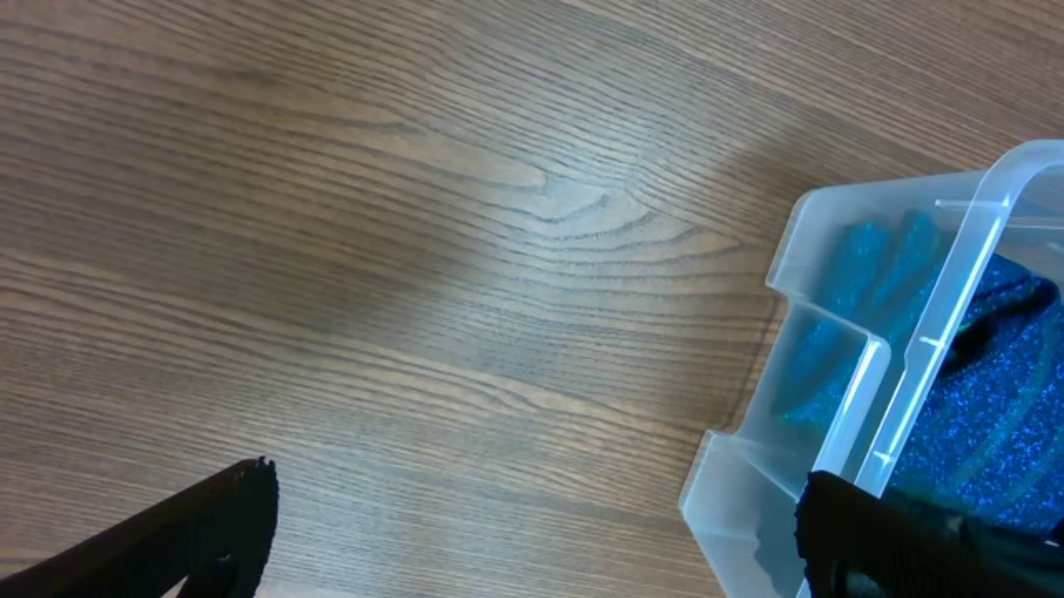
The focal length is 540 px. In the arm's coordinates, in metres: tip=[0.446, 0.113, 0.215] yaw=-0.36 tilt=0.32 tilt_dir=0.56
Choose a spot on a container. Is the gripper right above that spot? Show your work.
Container: pixel (995, 208)
Spot straight below the gripper: (456, 283)
Error right in the picture ~ 0.194 m
Error up in the picture ~ 0.049 m
Picture right, in the arm's axes = (cos(yaw), sin(yaw)) = (cos(-0.36), sin(-0.36)) = (0.936, -0.352)
Picture up, in the arm's axes = (-sin(yaw), cos(yaw)) = (0.352, 0.936)
Move = error right * picture right + error up * picture up = 0.194 * (0.936, -0.352) + 0.049 * (0.352, 0.936) = (0.199, -0.022) m
Target = tip + move = (0.446, 0.113) + (0.199, -0.022) = (0.645, 0.091) m
Length of the move = sqrt(0.199**2 + (-0.022)**2) = 0.200 m
Lined up (within 0.02 m)? 0.200 >= 0.02, so no
